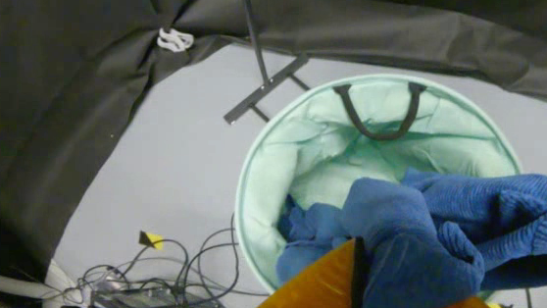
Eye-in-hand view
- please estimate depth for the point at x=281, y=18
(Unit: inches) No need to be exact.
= 28
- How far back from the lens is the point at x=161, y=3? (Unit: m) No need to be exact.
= 0.78
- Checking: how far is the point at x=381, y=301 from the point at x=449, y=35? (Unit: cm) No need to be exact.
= 74
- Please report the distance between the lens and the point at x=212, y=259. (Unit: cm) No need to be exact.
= 69
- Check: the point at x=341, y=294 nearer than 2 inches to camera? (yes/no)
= no
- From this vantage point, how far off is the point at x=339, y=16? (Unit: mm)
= 652
